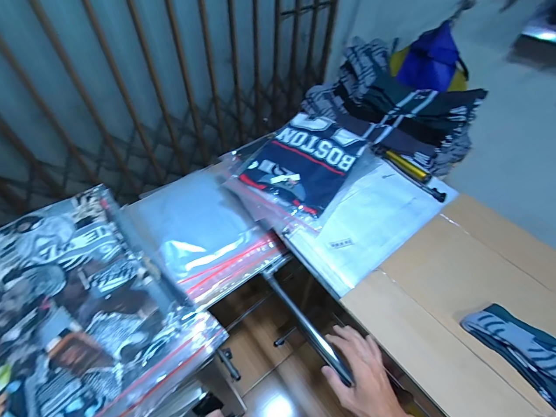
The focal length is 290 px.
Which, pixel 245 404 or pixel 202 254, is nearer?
pixel 202 254

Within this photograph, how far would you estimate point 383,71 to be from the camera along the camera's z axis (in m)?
1.058

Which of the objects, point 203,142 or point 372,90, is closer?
point 372,90

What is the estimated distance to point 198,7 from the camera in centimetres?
129.0

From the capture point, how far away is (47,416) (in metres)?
0.339

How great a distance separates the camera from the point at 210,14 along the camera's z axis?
4.385 feet

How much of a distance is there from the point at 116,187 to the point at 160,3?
958 millimetres

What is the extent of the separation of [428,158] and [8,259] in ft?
3.264

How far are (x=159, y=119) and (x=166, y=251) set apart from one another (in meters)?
1.031

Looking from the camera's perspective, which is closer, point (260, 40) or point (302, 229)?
point (302, 229)

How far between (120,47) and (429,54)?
4.305 ft

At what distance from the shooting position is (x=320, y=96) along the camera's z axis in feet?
3.532

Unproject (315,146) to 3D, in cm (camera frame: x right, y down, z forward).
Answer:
(11.1, -18.3, 84.0)

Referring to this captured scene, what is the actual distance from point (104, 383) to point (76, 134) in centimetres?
134.4

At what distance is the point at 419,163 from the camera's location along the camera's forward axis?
0.858 m

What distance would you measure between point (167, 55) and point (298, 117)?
0.821 metres

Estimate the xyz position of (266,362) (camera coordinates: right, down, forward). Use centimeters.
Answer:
(-5.8, 75.6, 140.3)

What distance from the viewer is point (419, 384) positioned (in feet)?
1.652

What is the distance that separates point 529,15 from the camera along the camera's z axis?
1.032 meters

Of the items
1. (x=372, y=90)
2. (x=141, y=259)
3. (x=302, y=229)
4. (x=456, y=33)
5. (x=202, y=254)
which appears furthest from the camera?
(x=456, y=33)

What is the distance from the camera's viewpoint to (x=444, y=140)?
89.0 centimetres

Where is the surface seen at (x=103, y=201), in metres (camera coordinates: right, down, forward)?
(-0.348, -0.013, 0.570)

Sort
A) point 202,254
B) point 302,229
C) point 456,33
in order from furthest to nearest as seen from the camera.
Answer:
point 456,33 → point 202,254 → point 302,229
